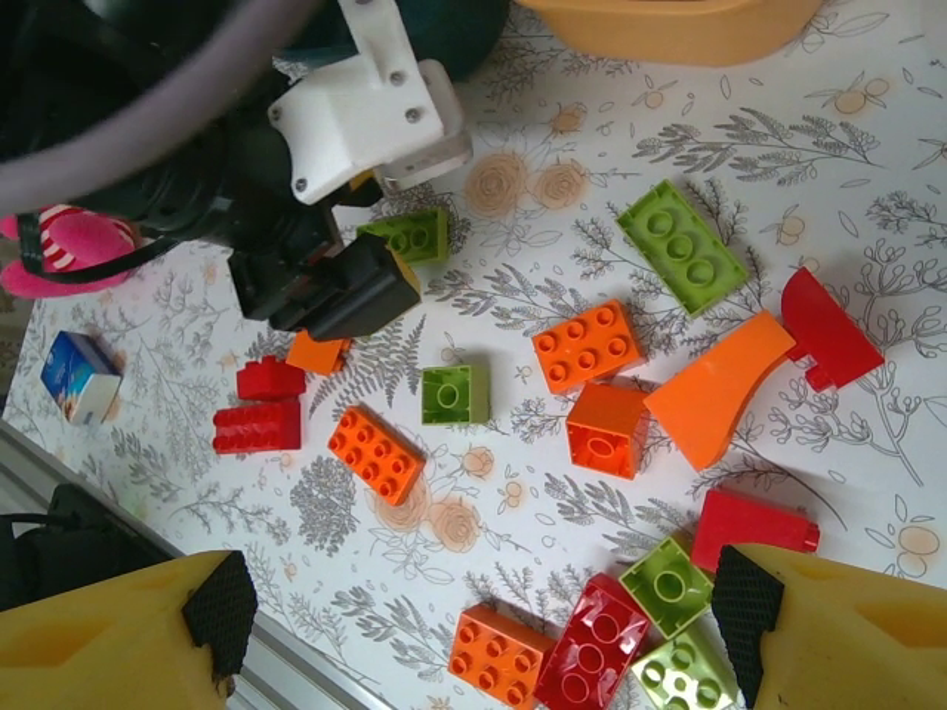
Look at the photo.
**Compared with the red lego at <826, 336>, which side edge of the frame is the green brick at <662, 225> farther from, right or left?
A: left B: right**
B

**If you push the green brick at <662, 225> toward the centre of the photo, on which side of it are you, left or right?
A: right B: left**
A

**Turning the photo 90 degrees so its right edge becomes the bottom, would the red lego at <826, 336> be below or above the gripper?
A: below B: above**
A

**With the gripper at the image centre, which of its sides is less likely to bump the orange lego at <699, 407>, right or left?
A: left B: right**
A

